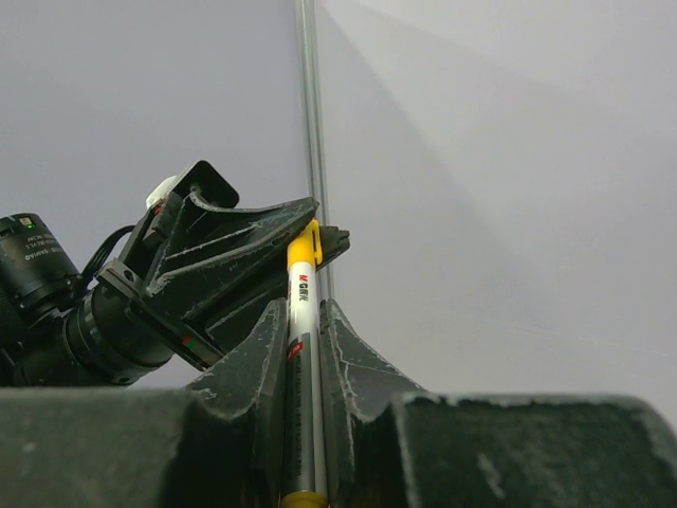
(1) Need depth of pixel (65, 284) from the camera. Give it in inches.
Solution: Approx. 10.2 in
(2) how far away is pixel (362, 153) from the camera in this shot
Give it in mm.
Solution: Approx. 917 mm
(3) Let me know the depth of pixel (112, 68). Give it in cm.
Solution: Approx. 72.3 cm
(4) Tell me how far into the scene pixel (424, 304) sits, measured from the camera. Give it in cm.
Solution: Approx. 88.1 cm
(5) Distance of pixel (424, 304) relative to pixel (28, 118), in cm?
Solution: Approx. 73.0 cm
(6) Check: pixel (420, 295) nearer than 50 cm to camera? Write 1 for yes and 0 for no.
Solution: 0
